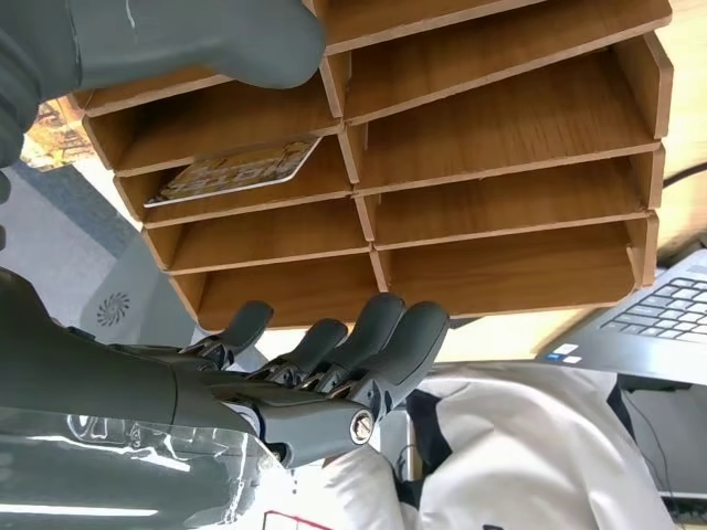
What distance separates the point at (303,181) from the camera in centimeters? 19.2
What distance separates the point at (578,500) from the camera in centimeters? 69.7
What distance separates the point at (334,51) from the camera in centimeters? 15.6
